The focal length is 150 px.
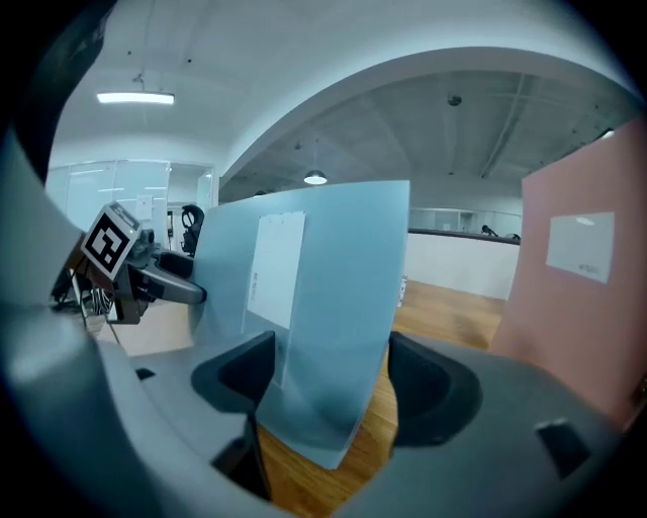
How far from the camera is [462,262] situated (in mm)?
510

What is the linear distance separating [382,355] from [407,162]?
18.744ft

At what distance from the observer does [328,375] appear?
0.078 m

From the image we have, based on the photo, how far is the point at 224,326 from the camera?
120 millimetres

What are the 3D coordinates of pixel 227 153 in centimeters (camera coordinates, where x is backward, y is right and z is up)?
(-239.0, -206.4, 211.1)

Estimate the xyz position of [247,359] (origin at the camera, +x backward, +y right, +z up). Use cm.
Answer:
(-5.7, -3.8, -4.7)

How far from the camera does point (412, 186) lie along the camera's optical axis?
4.932 m

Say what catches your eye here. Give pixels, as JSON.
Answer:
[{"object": "pink binder", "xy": [586, 283]}]

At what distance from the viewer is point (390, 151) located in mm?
3725

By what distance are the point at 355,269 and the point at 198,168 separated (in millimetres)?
4112

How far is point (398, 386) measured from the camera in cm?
6.3

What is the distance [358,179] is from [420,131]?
314.9 cm

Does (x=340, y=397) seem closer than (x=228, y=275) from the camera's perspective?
Yes

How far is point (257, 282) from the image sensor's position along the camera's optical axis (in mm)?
111

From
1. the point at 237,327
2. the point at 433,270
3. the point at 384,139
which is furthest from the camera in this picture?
the point at 384,139

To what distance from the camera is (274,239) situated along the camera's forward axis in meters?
0.110

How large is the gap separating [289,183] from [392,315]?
21.083 feet

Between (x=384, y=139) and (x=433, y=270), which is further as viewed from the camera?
(x=384, y=139)
